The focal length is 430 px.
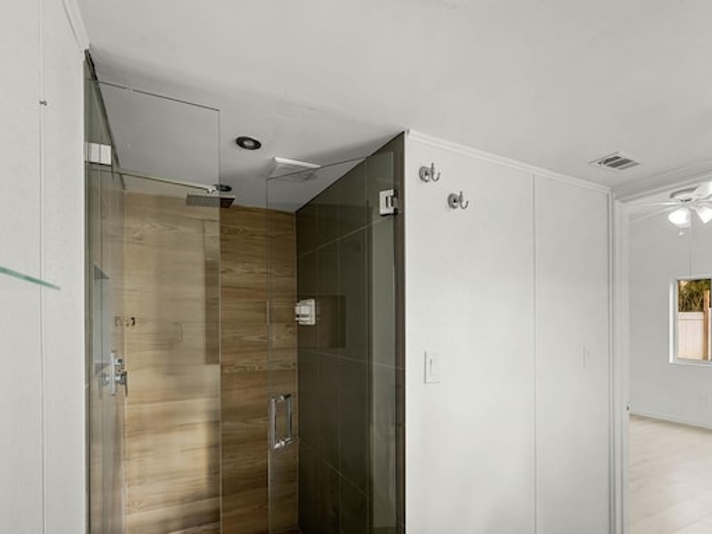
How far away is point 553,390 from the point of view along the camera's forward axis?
8.14 feet

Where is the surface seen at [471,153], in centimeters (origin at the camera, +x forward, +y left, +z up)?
(221, -60, 59)

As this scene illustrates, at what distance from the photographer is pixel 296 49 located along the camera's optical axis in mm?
1340

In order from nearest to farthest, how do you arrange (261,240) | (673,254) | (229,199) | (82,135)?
1. (82,135)
2. (229,199)
3. (261,240)
4. (673,254)

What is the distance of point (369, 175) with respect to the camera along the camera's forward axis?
80.3 inches

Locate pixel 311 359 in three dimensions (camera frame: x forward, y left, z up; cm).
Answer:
(200, 21, -44)

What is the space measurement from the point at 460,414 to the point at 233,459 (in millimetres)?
1827

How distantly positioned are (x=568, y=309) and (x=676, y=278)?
14.8 ft

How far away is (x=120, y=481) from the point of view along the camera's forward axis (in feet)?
4.95

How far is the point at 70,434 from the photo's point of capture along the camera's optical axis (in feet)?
3.43

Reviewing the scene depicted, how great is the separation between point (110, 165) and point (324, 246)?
91 cm

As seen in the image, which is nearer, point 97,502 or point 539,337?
point 97,502

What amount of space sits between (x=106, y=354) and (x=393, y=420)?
1215 millimetres

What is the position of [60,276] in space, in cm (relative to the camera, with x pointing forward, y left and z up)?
(98, 67, -2)

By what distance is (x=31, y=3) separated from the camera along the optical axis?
2.58 feet

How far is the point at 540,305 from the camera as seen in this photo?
8.05 ft

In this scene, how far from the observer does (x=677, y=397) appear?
18.5ft

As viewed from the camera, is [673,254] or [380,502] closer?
[380,502]

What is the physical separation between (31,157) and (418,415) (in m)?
1.72

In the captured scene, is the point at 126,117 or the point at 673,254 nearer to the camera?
the point at 126,117

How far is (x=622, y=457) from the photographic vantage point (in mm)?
2744

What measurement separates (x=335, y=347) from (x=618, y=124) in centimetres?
161

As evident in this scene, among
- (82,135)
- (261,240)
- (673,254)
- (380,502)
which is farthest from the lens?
(673,254)
